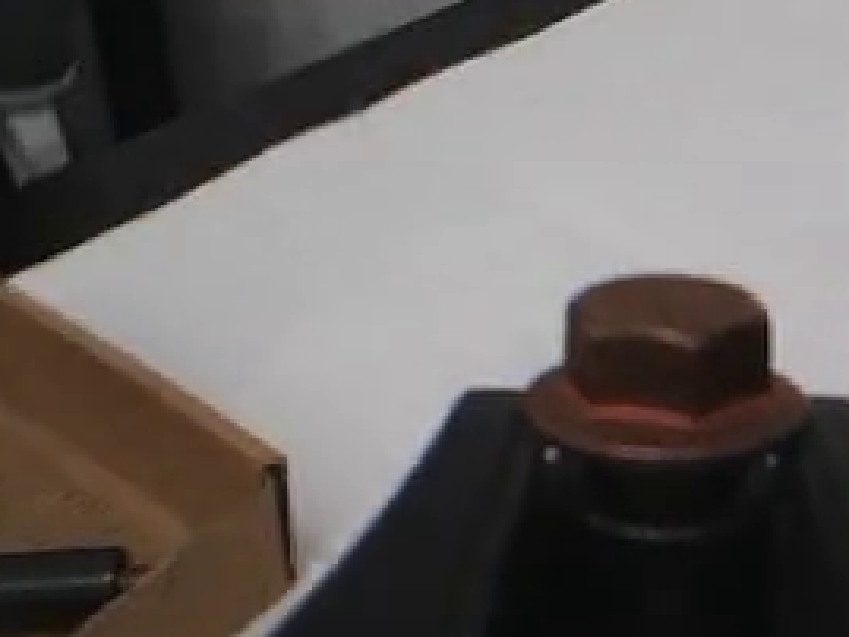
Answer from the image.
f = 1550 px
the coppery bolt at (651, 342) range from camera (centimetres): 11
